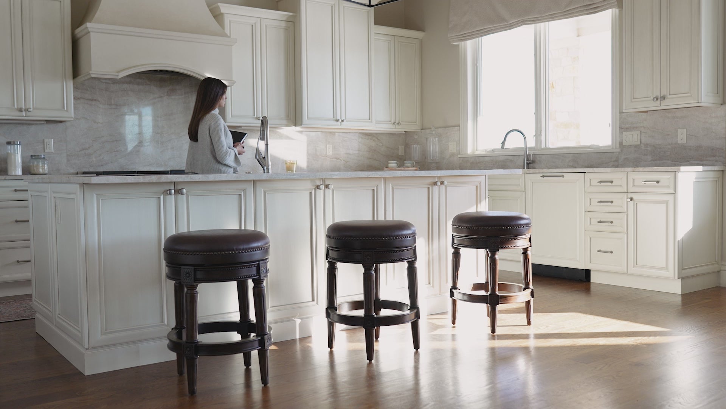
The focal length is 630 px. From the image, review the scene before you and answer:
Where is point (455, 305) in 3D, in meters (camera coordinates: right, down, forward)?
(0.50, 0.55, 3.43)

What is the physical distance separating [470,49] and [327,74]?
1469mm

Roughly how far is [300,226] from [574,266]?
2.53 meters

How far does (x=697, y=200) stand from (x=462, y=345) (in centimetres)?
234

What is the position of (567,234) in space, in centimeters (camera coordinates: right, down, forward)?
(158, 24, 485)

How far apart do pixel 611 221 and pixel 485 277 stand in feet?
4.23

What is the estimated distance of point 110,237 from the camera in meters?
2.70

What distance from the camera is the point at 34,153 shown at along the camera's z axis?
16.2ft

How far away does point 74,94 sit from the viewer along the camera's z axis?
4.95 meters

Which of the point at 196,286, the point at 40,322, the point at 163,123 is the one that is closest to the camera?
the point at 196,286

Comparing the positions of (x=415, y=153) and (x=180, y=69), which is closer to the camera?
(x=180, y=69)

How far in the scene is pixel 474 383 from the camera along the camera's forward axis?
246 centimetres

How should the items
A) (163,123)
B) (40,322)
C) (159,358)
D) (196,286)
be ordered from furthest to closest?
(163,123), (40,322), (159,358), (196,286)

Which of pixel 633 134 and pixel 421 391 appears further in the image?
pixel 633 134

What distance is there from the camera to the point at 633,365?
2672 millimetres

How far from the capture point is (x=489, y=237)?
317 centimetres

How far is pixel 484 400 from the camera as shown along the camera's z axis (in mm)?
2273

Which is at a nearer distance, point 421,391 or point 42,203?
point 421,391

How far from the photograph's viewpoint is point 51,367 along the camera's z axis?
278cm

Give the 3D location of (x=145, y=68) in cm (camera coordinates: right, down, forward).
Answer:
(-162, -102, 470)

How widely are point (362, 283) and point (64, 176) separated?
5.19ft

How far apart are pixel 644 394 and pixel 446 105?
14.8ft

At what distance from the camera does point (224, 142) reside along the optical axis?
3.27m
